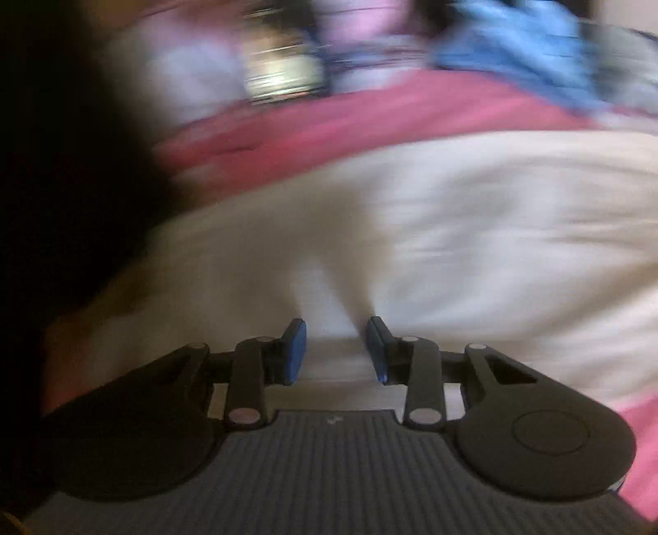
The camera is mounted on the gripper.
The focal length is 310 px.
(1) Where along the depth axis is point column 432, row 220, counting from the camera? Roughly is fine. Use a full sentence.
Solution: The camera sees point column 432, row 220 at a depth of 21 centimeters.
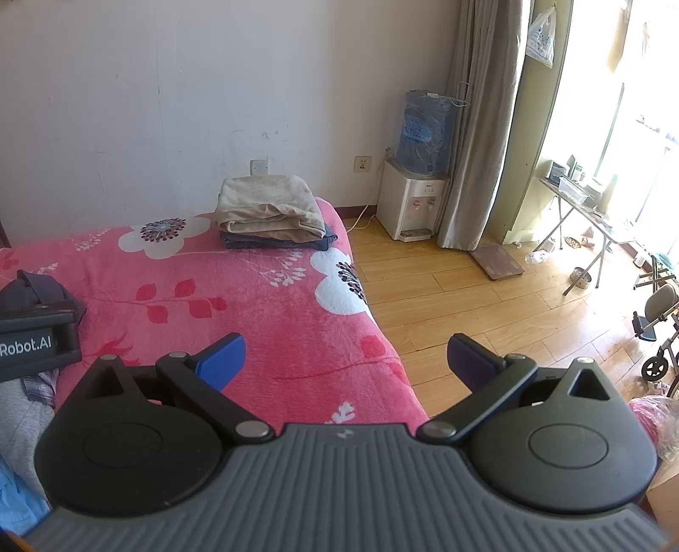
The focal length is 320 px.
(2) Where along the depth axis is point column 564, row 484, counting from the camera? Roughly is fine. Use a full sentence.
Solution: The camera sees point column 564, row 484 at a depth of 3 centimeters.
